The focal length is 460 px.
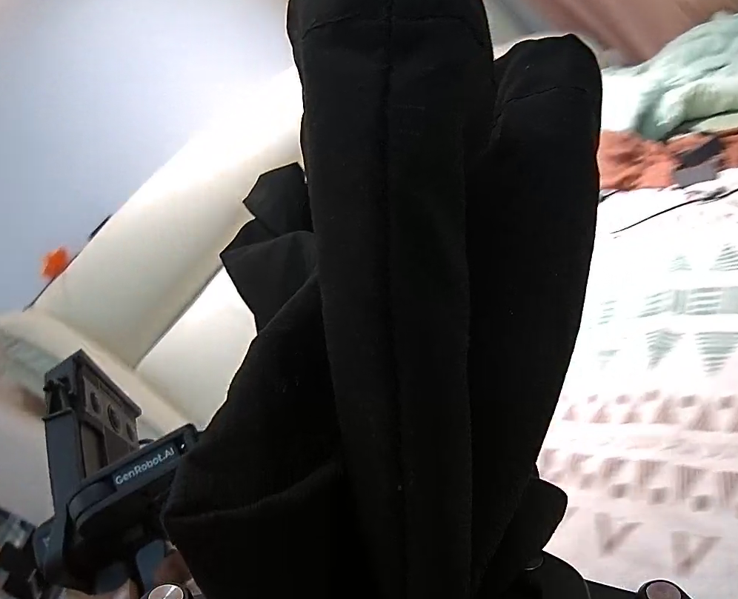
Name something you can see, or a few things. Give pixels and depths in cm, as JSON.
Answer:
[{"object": "small box", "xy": [697, 166], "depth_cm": 65.1}]

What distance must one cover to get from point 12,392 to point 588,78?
937 millimetres

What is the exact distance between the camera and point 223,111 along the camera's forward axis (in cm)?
109.9

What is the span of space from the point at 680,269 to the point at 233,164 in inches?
35.14

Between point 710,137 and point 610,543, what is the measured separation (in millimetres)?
800

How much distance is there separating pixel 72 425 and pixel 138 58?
1.183m

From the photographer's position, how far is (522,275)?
0.068 metres

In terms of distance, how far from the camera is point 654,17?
1.041 metres

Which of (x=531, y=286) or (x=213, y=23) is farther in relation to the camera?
(x=213, y=23)

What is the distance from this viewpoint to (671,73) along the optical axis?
2.832 feet

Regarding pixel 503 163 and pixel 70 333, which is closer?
pixel 503 163

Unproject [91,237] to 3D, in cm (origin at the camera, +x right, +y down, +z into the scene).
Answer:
(-67.0, -16.9, 95.3)

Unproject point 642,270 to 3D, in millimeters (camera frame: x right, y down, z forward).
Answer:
(408, -54, 598)

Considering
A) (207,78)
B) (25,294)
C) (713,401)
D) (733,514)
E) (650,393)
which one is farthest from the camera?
(207,78)

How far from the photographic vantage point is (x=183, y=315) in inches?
35.52

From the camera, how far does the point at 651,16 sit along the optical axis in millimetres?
1050

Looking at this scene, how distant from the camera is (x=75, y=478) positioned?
21.4 cm

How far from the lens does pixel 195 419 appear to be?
818 mm
